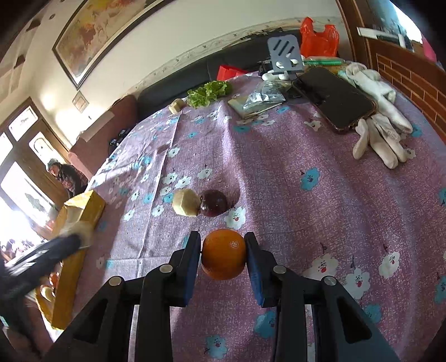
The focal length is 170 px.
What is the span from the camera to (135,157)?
0.403 m

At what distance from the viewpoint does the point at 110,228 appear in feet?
0.823

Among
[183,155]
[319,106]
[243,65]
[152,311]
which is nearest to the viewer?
[152,311]

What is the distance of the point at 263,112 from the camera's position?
0.266 meters

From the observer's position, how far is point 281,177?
0.548 feet

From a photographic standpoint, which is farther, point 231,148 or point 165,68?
point 165,68

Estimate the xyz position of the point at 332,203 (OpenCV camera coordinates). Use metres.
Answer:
(0.092, 0.009, 0.119)

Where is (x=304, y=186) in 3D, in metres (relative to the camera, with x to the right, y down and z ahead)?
(0.079, -0.006, 0.146)

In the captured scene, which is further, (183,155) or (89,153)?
(89,153)

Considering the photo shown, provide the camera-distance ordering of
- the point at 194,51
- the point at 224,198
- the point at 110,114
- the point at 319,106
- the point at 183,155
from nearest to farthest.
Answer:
the point at 224,198 → the point at 319,106 → the point at 183,155 → the point at 194,51 → the point at 110,114

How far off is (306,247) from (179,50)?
1.776 meters

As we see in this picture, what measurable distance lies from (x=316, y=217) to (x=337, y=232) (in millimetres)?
23

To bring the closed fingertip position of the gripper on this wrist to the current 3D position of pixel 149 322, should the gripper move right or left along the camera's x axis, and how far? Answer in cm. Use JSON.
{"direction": "left", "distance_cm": 2.6}

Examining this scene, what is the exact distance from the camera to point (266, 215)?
0.143 metres

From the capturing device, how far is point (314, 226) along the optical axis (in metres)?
0.120

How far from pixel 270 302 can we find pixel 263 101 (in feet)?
0.923

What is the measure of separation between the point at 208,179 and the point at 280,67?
0.239 metres

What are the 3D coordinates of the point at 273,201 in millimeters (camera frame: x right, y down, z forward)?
(48, 8, 150)

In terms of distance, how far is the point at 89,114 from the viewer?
177.2 cm

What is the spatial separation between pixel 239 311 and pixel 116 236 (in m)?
0.219

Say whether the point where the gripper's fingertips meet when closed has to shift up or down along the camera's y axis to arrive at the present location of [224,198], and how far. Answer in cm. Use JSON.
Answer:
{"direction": "up", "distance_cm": 3.0}

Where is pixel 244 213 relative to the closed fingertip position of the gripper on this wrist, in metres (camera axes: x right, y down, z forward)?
(0.021, -0.017, 0.027)

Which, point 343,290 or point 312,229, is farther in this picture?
point 312,229

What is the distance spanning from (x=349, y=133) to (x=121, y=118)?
71.60 inches

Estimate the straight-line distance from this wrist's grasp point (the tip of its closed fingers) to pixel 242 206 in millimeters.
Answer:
44

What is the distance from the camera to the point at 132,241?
205 millimetres

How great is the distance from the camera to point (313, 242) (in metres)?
0.113
